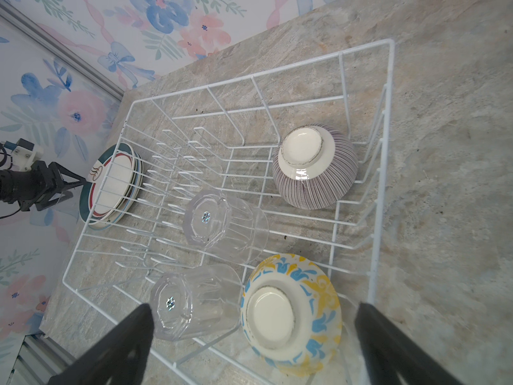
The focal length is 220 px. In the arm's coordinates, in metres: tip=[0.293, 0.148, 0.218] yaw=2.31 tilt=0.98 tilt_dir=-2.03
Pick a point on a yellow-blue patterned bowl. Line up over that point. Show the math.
Yellow-blue patterned bowl: at (291, 312)
Spot straight below the gripper: (323, 304)
Error right in the image ≈ -0.025 m
Error up in the image ≈ -0.005 m
Image right, in the arm's axes = (cos(yaw), sin(yaw)) = (cos(2.31), sin(2.31)) = (-0.674, 0.739)
Image up, in the arm's axes = (-sin(yaw), cos(yaw)) = (-0.739, -0.674)
Move = error right × image right + error up × image up = -0.025 × (-0.674, 0.739) + (-0.005) × (-0.739, -0.674) = (0.021, -0.015) m
Target = tip + move = (0.293, 0.148) + (0.021, -0.015) = (0.314, 0.133) m
Distance to move = √(0.021² + (-0.015)²) = 0.026 m
Lined up already (within 0.02 m)? 0.026 ≥ 0.02, so no
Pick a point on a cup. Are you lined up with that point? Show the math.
Cup: at (195, 306)
Spot straight below the gripper: (323, 304)
Error right in the image ≈ -0.124 m
Error up in the image ≈ -0.002 m
Image right, in the arm's axes = (cos(yaw), sin(yaw)) = (cos(2.31), sin(2.31)) = (-0.674, 0.739)
Image up, in the arm's axes = (-sin(yaw), cos(yaw)) = (-0.739, -0.674)
Move = error right × image right + error up × image up = -0.124 × (-0.674, 0.739) + (-0.002) × (-0.739, -0.674) = (0.085, -0.090) m
Target = tip + move = (0.293, 0.148) + (0.085, -0.090) = (0.378, 0.058) m
Distance to move = √(0.085² + (-0.090)²) = 0.124 m
Lined up (within 0.02 m)? 0.124 ≥ 0.02, so no
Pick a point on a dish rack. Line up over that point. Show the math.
Dish rack: at (201, 150)
Spot straight below the gripper: (323, 304)
Error right in the image ≈ -0.232 m
Error up in the image ≈ 0.278 m
Image right, in the arm's axes = (cos(yaw), sin(yaw)) = (cos(2.31), sin(2.31)) = (-0.674, 0.739)
Image up, in the arm's axes = (-sin(yaw), cos(yaw)) = (-0.739, -0.674)
Move = error right × image right + error up × image up = -0.232 × (-0.674, 0.739) + 0.278 × (-0.739, -0.674) = (-0.049, -0.359) m
Target = tip + move = (0.293, 0.148) + (-0.049, -0.359) = (0.244, -0.211) m
Distance to move = √((-0.049)² + (-0.359)²) = 0.362 m
Lined up already (within 0.02 m)? 0.362 ≥ 0.02, so no
